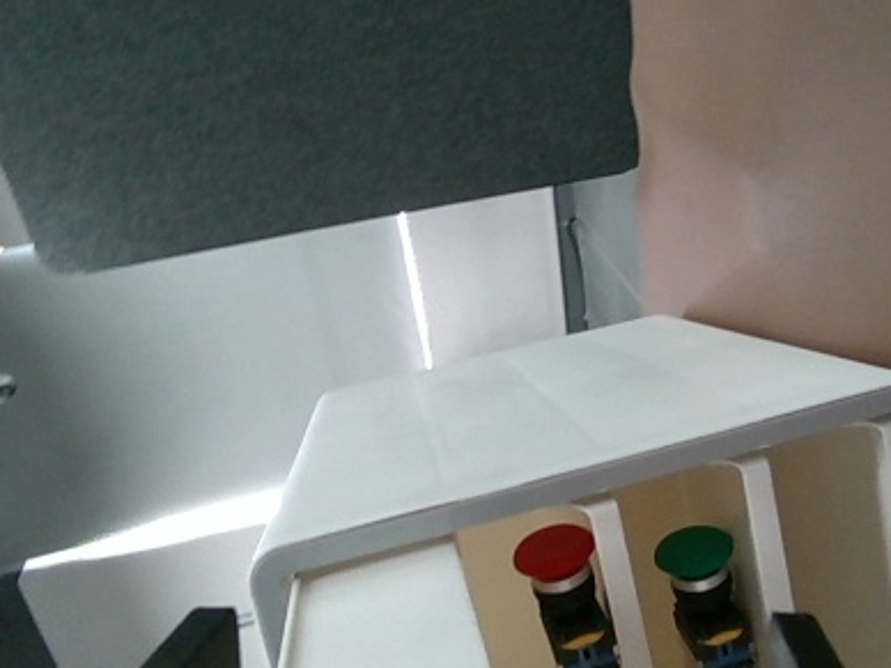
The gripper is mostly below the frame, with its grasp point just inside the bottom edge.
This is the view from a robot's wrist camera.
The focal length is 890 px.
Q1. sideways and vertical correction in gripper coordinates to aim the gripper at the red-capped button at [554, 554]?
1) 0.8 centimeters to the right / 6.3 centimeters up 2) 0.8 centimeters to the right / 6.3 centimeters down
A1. 2) 0.8 centimeters to the right / 6.3 centimeters down

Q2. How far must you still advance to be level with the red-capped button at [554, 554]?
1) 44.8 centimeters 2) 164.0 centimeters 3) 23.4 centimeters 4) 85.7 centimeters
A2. 3) 23.4 centimeters

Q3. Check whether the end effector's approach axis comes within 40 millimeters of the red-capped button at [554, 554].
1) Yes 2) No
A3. 2) No

